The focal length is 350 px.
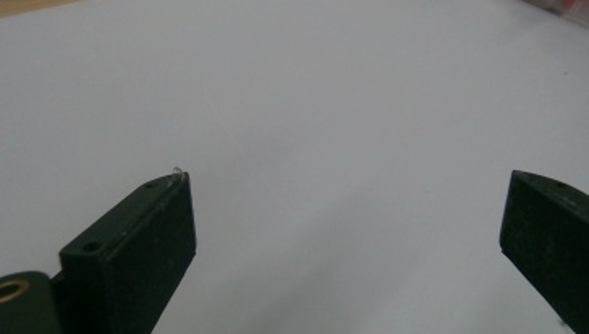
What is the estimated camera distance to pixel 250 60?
0.280 meters

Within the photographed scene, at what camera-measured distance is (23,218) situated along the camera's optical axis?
0.600ft

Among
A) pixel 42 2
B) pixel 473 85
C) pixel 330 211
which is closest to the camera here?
pixel 330 211

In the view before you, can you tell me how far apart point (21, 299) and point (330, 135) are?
0.188m

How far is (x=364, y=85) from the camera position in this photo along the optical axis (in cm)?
26.5

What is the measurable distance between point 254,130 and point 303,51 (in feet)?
0.333

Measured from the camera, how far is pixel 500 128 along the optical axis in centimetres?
23.9

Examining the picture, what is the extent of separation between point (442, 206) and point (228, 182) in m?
0.122

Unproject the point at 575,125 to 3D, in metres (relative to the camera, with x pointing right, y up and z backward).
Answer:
(0.203, 0.030, -0.243)

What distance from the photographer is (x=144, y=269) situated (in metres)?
0.073

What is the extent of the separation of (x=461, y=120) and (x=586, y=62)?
164mm

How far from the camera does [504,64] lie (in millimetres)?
293

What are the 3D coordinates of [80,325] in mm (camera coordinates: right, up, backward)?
(-38, -28, -64)

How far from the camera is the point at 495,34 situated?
0.323 m

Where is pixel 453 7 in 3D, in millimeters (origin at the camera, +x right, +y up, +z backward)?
(166, 166, -357)

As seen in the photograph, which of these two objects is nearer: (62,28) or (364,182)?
(364,182)

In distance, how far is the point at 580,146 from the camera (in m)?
0.229

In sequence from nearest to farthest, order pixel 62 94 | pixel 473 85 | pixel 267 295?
pixel 267 295, pixel 62 94, pixel 473 85

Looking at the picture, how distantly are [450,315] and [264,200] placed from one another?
0.107 meters

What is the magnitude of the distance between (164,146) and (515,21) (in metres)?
0.354

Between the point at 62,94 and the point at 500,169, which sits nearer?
the point at 500,169

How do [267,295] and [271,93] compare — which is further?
[271,93]

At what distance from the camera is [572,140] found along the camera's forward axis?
23.3cm
